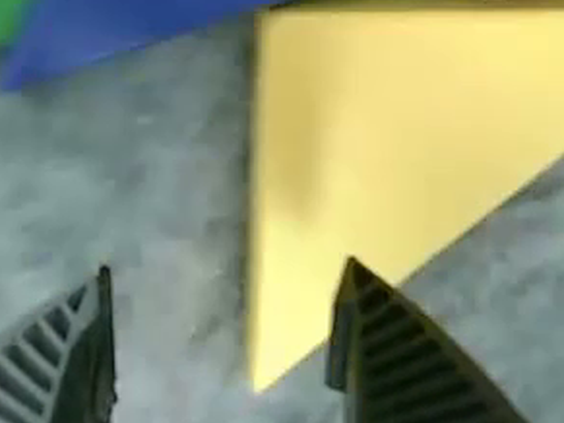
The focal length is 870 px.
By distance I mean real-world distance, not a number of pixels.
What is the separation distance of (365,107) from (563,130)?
32 millimetres

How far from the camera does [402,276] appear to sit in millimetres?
150

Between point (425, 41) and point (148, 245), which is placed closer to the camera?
point (425, 41)

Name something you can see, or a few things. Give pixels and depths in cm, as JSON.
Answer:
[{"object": "yellow triangle", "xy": [402, 132], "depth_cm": 13.6}]

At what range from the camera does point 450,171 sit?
0.462 ft

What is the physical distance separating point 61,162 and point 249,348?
4.8 centimetres

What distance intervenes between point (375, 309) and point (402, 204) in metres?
0.03

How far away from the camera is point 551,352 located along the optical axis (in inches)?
6.94

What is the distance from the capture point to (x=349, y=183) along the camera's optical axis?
0.456ft

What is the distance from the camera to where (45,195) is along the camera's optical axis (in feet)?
0.46

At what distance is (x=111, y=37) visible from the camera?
11.7cm

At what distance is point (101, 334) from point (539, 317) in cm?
9.1

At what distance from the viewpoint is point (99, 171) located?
140 millimetres

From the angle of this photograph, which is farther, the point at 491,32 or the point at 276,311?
the point at 276,311

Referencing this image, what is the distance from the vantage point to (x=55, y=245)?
0.15m

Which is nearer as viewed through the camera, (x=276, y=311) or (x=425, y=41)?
(x=425, y=41)

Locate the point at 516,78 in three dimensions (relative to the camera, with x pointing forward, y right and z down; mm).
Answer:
(134, 35, -20)

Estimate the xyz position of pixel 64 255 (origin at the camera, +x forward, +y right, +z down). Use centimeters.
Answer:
(14.7, -3.7, 0.7)
